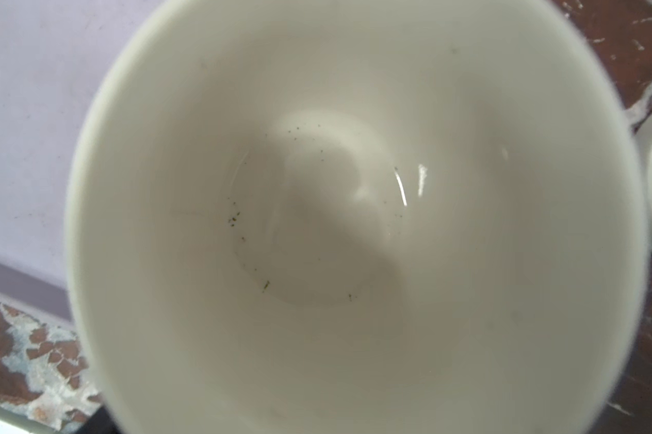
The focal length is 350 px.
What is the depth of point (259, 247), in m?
0.131
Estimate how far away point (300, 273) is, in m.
0.131
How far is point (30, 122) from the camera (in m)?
0.140
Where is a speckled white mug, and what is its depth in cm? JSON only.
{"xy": [357, 230], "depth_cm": 13.1}
